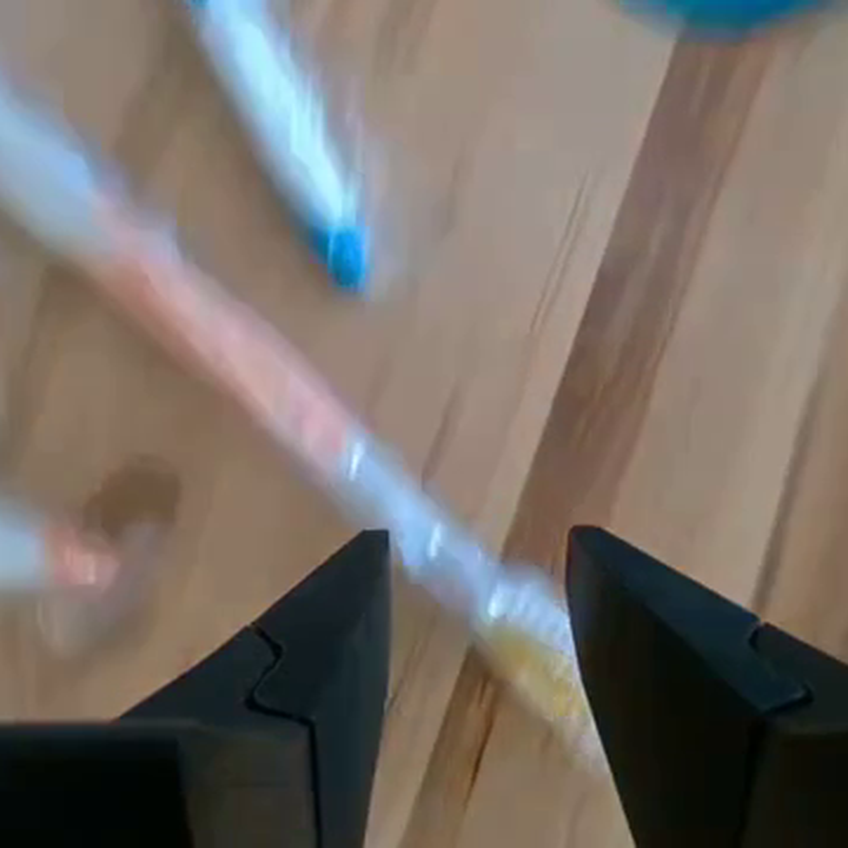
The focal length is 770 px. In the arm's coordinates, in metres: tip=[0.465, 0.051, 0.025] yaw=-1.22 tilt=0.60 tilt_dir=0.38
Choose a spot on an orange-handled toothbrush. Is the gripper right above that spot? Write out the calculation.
Orange-handled toothbrush: at (239, 354)
Going straight down, the gripper lands at: (482, 563)
Gap right in the picture ≈ -0.044 m
Gap up in the picture ≈ 0.037 m
Picture right, in the arm's axes = (cos(yaw), sin(yaw)) = (cos(-1.22), sin(-1.22)) = (0.344, -0.939)
Picture up, in the arm's axes = (-sin(yaw), cos(yaw)) = (0.939, 0.344)
Move = gap right × picture right + gap up × picture up = -0.044 × (0.344, -0.939) + 0.037 × (0.939, 0.344) = (0.020, 0.054) m
New position = tip + move = (0.465, 0.051) + (0.020, 0.054) = (0.485, 0.105) m
Length of the move = √(0.020² + 0.054²) = 0.058 m
Lined up (within 0.02 m)? 0.058 ≥ 0.02, so no
